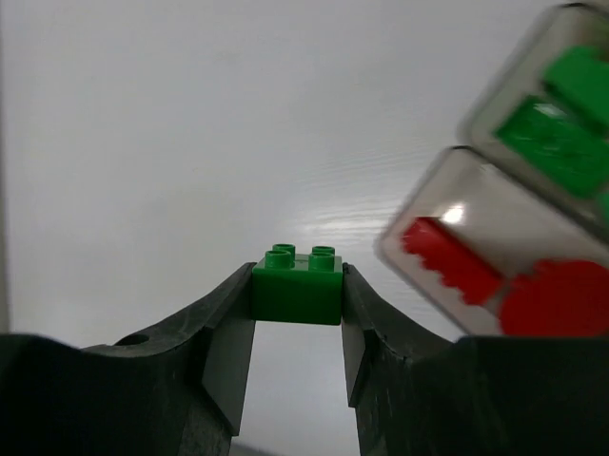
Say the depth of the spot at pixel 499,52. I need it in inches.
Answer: 9.7 inches
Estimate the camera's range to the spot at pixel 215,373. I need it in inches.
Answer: 3.3 inches
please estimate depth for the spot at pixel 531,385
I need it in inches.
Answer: 1.2 inches
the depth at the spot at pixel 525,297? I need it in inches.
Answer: 8.1 inches
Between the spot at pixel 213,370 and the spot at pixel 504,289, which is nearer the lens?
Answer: the spot at pixel 213,370
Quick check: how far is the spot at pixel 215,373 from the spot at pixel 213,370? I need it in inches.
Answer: 0.1 inches
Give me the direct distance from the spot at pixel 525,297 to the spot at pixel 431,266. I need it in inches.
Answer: 2.1 inches
